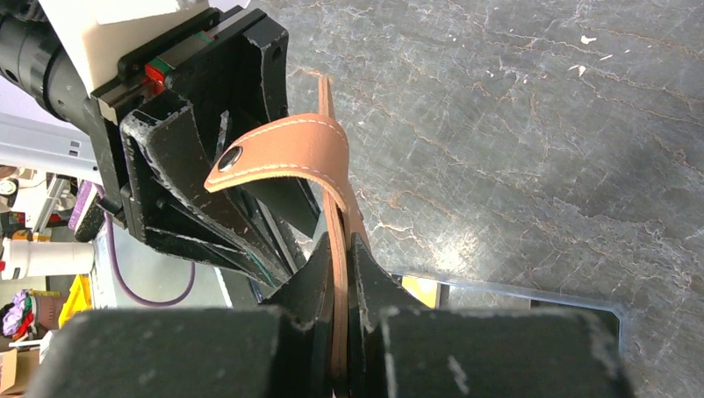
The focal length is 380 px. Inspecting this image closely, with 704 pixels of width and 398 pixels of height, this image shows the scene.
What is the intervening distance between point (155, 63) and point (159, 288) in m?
0.66

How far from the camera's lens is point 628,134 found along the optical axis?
275 millimetres

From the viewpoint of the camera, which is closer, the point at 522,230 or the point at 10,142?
the point at 522,230

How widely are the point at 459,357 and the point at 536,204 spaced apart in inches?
12.18

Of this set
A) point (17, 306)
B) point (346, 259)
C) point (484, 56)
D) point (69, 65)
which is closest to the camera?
point (346, 259)

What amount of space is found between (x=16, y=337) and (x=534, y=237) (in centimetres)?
388.3

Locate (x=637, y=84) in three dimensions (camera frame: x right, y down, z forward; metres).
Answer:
(0.208, -0.083, 0.276)

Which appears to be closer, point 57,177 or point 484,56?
point 484,56

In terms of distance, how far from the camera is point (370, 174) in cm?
41.9

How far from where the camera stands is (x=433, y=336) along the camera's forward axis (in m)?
0.03

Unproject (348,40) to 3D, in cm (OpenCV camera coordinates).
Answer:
(-0.4, -19.9, 47.3)

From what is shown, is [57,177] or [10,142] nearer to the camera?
[10,142]

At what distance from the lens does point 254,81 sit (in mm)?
164

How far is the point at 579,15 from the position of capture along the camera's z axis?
307mm

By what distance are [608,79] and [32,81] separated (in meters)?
0.36

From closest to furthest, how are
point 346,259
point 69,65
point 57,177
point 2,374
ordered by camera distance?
point 346,259 → point 69,65 → point 57,177 → point 2,374

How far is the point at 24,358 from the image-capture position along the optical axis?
2554mm

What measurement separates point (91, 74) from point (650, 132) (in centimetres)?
32.8

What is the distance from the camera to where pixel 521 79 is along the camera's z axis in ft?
1.08

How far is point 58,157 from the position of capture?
414mm

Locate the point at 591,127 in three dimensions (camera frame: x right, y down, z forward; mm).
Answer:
(183, -55, 290)

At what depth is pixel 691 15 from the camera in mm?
263

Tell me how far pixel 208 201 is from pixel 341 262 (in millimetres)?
75
